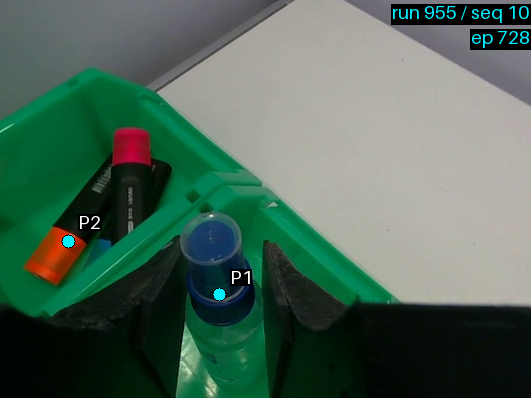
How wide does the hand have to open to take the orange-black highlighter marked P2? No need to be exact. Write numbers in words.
one inch

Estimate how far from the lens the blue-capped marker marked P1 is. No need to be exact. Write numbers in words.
five inches

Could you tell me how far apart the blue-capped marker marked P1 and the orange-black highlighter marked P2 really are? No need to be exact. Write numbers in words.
six inches

